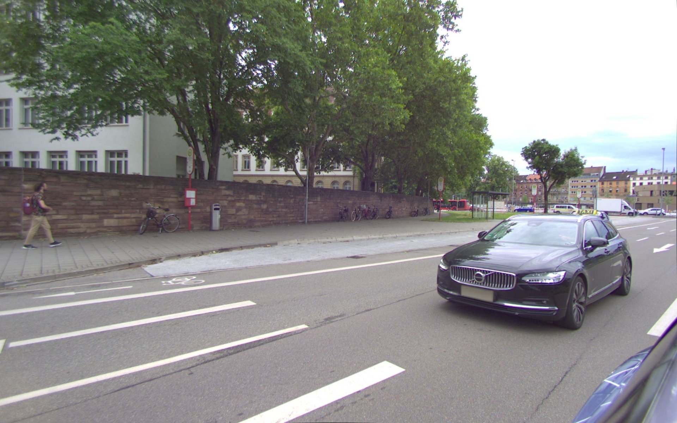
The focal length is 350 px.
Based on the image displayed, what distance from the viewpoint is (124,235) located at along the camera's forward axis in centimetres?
1297

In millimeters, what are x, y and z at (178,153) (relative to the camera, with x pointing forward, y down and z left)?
(24295, -3575, 10805)

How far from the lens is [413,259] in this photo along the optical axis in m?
10.6

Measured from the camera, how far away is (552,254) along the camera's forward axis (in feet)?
15.3

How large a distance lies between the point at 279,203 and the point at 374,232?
5.84m

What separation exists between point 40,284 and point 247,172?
60576 millimetres

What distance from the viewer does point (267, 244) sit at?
12.9 meters

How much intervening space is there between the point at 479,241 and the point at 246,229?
12.4m

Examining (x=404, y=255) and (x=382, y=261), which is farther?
(x=404, y=255)

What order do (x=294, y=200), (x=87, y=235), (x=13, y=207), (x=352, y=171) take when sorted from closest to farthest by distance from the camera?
(x=13, y=207), (x=87, y=235), (x=294, y=200), (x=352, y=171)

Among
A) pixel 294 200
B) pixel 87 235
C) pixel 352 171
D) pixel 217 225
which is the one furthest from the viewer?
pixel 352 171

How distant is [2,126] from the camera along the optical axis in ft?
79.6

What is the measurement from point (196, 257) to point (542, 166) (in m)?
54.4

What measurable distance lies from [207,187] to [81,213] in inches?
195

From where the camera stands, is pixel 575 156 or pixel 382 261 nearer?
pixel 382 261

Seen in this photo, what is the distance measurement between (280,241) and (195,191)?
5021mm

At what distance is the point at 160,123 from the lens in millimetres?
22561

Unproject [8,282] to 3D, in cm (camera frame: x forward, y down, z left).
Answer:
(649, 134, 603)

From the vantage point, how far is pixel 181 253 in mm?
10088

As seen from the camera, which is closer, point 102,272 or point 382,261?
point 102,272

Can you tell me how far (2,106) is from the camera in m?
24.2

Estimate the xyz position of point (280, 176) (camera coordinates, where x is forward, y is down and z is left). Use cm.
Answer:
(6445, -560, 979)

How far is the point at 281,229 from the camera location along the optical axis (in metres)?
17.0
